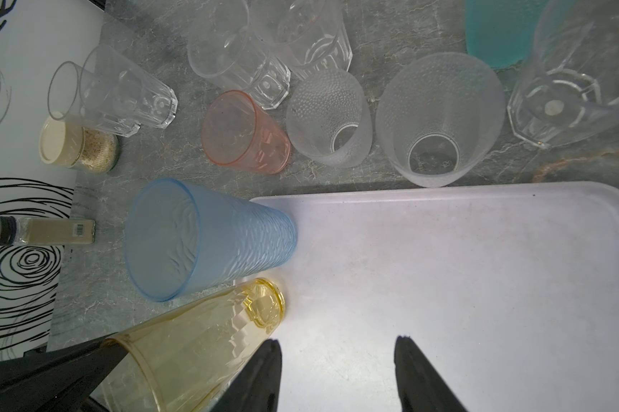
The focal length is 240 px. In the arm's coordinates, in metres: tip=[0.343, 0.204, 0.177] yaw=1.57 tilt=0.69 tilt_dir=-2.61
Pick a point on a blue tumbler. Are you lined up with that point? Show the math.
Blue tumbler: at (201, 238)
Spot straight below the gripper: (397, 283)
Gap right in the picture ~ -0.102 m
Gap up in the picture ~ 0.042 m
Picture right, in the arm's axes = (cos(yaw), sin(yaw)) = (cos(1.57), sin(1.57)) = (0.001, 1.000)
Picture up, in the arm's axes = (-sin(yaw), cos(yaw)) = (-1.000, 0.001)
Move = gap right * picture right + gap up * picture up = -0.102 * (0.001, 1.000) + 0.042 * (-1.000, 0.001) = (-0.042, -0.102) m
New position = tip + move = (0.343, 0.204) + (-0.042, -0.102) = (0.301, 0.102) m
Length of the move = sqrt((-0.042)**2 + (-0.102)**2) = 0.110 m
Lined up (within 0.02 m)? 0.110 >= 0.02, so no
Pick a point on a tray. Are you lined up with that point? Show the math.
Tray: at (507, 274)
Spot straight below the gripper: (397, 283)
Gap right in the picture ~ 0.096 m
Gap up in the picture ~ 0.012 m
Picture right, in the arm's axes = (cos(yaw), sin(yaw)) = (cos(1.57), sin(1.57)) = (0.001, 1.000)
Picture up, in the arm's axes = (-sin(yaw), cos(yaw)) = (-1.000, 0.001)
Move = gap right * picture right + gap up * picture up = 0.096 * (0.001, 1.000) + 0.012 * (-1.000, 0.001) = (-0.012, 0.096) m
New position = tip + move = (0.343, 0.204) + (-0.012, 0.096) = (0.331, 0.300) m
Length of the move = sqrt((-0.012)**2 + 0.096**2) = 0.097 m
Lined up (within 0.02 m)? 0.097 >= 0.02, so no
